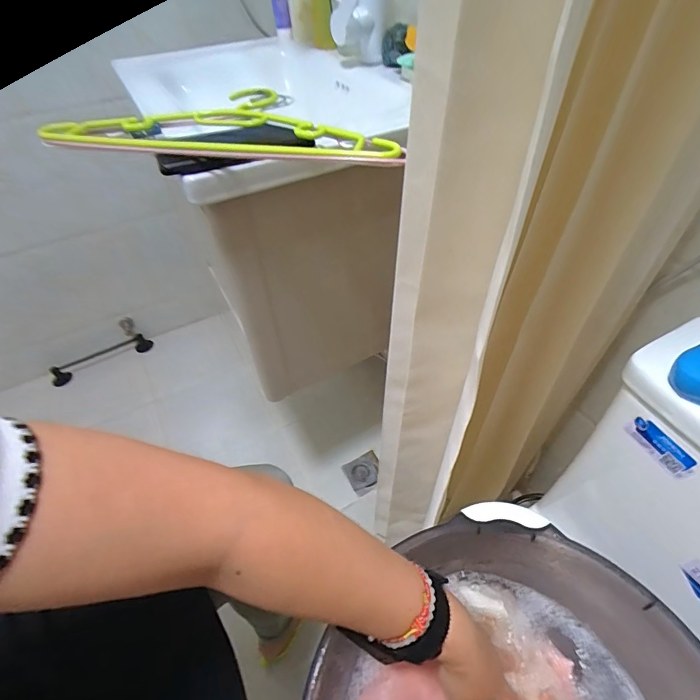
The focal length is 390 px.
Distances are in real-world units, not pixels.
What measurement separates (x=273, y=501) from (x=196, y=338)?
1312 mm

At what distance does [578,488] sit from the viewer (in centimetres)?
58.2

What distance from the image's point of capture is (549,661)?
0.432 meters

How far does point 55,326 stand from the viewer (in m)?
1.254

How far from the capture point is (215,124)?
43.5 centimetres

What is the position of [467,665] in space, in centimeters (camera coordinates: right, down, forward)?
(9.8, 26.2, 32.7)

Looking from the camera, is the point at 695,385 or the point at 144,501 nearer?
the point at 144,501

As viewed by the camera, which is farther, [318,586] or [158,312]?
[158,312]

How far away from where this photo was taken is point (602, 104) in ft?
1.018

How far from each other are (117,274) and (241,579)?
1356 millimetres

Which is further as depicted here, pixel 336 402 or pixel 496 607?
pixel 336 402

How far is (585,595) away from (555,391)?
10.19 inches

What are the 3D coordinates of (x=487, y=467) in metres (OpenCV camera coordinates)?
(0.247, 0.211, 0.709)

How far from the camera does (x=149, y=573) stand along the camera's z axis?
21.0cm

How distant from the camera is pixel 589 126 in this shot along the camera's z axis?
32.1 cm

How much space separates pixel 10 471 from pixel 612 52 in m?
0.449

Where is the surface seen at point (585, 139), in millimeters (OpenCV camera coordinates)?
(195, -175, 327)

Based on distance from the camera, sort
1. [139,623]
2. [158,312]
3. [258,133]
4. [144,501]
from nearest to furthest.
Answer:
[144,501] < [139,623] < [258,133] < [158,312]

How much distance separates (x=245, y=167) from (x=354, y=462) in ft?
2.824

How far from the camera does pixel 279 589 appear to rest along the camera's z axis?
24.7 centimetres

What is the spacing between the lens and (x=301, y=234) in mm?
507

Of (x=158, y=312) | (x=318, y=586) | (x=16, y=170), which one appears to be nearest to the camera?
(x=318, y=586)

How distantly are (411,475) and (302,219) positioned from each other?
1.213 ft
